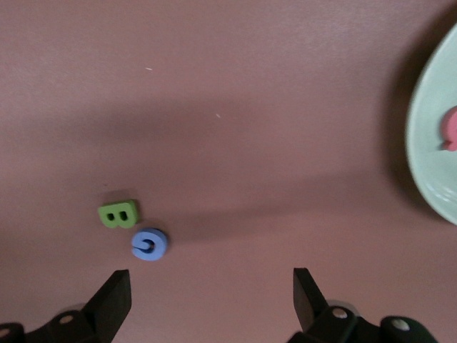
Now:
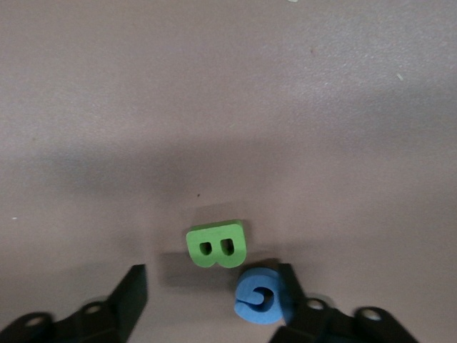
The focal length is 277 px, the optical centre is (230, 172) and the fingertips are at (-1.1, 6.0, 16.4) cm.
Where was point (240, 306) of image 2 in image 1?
[135, 250]
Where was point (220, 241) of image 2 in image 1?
[119, 213]
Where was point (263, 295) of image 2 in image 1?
[148, 244]
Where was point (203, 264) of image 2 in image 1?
[110, 225]
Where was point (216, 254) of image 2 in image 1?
[117, 220]
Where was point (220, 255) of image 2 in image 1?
[119, 220]
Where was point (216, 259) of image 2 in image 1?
[117, 223]
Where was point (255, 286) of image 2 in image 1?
[144, 239]
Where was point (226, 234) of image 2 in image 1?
[121, 208]
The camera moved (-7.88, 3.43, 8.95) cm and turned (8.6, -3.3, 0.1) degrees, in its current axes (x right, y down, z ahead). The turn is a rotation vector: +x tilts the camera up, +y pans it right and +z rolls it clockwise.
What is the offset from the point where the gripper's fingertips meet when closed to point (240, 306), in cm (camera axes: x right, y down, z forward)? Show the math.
Same point in image 1: (135, 250)
Lens distortion: small
With the camera's turn undone = (135, 250) rotated by (-8.6, 3.3, -0.1) degrees = (148, 295)
Disparity in x = 148 − 240 = -92 px
Pixels from centre = 148 − 230 = -82 px
Depth = (focal length × move right − pixels from centre × move ahead) / disparity = (277 × (-7.88) − (-82) × 8.95) / (-92) = (-2182.76 − (-733.9)) / (-92) = -1448.86 / (-92) = 15.7 cm
Right of the camera = (x − centre x) × depth / focal length = (240 − 230) × 15.7 / 277 = 0.6 cm
Down from the camera = (y − centre y) × depth / focal length = (306 − 172) × 15.7 / 277 = 7.6 cm
From the fingertips = (right, down, depth) − fingertips = (0.6, 7.6, 15.7) − (-1.1, 6.0, 16.4) = (1.7, 1.6, -0.7) cm
Between the fingers? maybe
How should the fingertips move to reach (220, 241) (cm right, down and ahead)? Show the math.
Same point in image 1: (119, 213)
Lens distortion: small
With the camera's turn undone = (119, 213) rotated by (-8.6, 3.3, -0.1) degrees = (134, 256)
Disparity in x = 134 − 220 = -86 px
Pixels from centre = 134 − 230 = -96 px
Depth = (focal length × move right − pixels from centre × move ahead) / disparity = (277 × (-7.88) − (-96) × 8.95) / (-86) = (-2182.76 − (-859.2)) / (-86) = -1323.56 / (-86) = 15.4 cm
Right of the camera = (x − centre x) × depth / focal length = (220 − 230) × 15.4 / 277 = -0.6 cm
Down from the camera = (y − centre y) × depth / focal length = (241 − 172) × 15.4 / 277 = 3.8 cm
From the fingertips = (right, down, depth) − fingertips = (-0.6, 3.8, 15.4) − (-1.1, 6.0, 16.4) = (0.5, -2.2, -1.0) cm
Between the fingers? no
